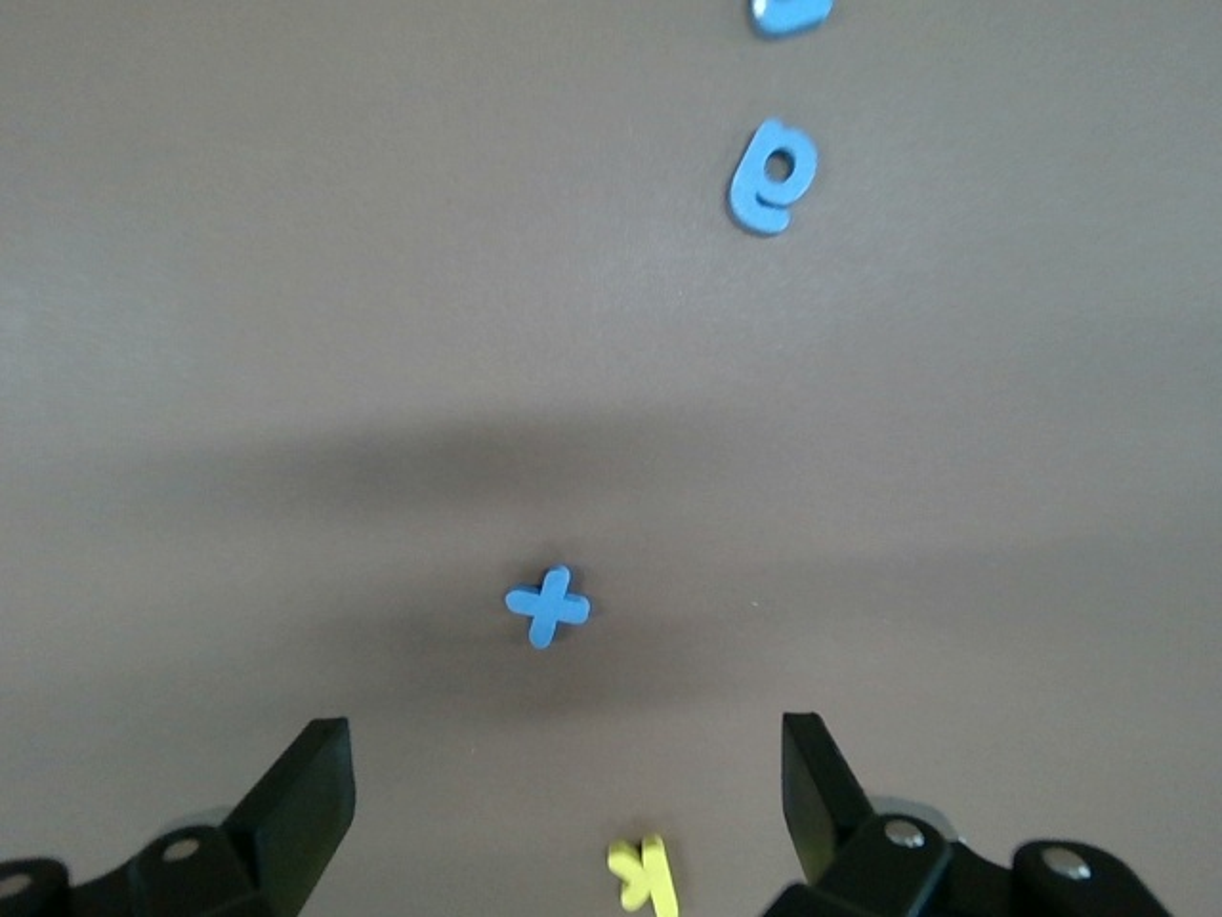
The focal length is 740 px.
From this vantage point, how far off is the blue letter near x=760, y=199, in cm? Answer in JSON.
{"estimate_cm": 24.8}
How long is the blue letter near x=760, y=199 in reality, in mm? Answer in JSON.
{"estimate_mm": 35}
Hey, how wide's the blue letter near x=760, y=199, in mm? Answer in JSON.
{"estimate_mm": 23}
